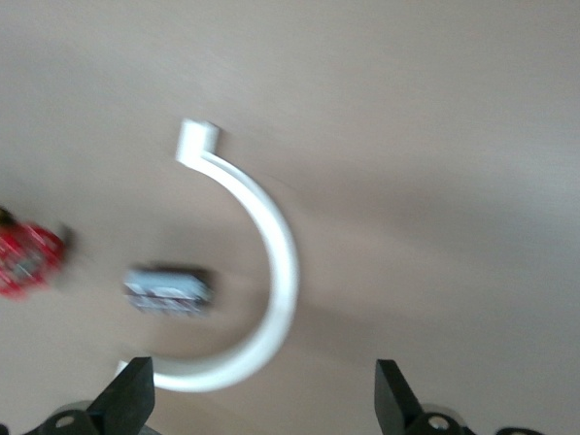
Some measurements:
To make the white curved bracket bump the red handwheel by a sideways shove, should the shove go rightward or leftward, as the camera sees it?
[A] rightward
[B] leftward
Answer: B
Always grabbing the leftmost remaining item in view, which of the red handwheel or the white curved bracket gets picked second?
[A] the white curved bracket
[B] the red handwheel
Answer: A
Sorting the red handwheel and the white curved bracket by pixel row counted from the top, largest first, which ends up first in the list: the red handwheel or the white curved bracket?
[A] the red handwheel
[B] the white curved bracket
Answer: B
To crop the white curved bracket out of the photo while keeping the red handwheel, which edge should you trim from: top or bottom?
[A] top
[B] bottom
Answer: B
